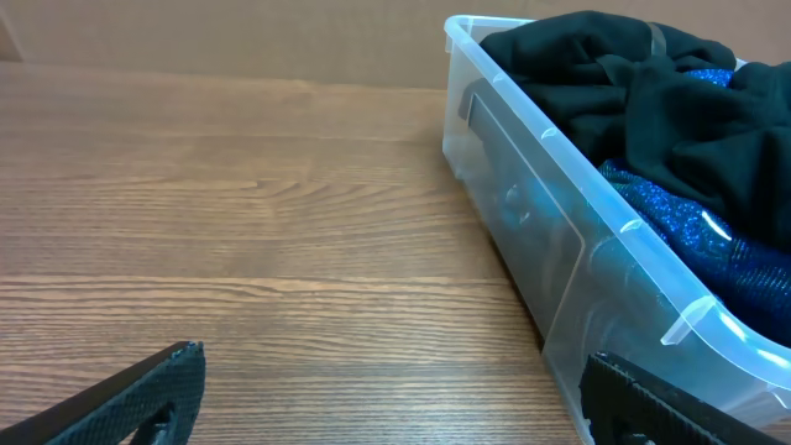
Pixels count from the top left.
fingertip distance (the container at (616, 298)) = 0.141 metres
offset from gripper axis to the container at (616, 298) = 0.105 metres to the right and 0.043 metres down
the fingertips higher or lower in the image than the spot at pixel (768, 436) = higher
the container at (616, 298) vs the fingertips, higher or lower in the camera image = higher
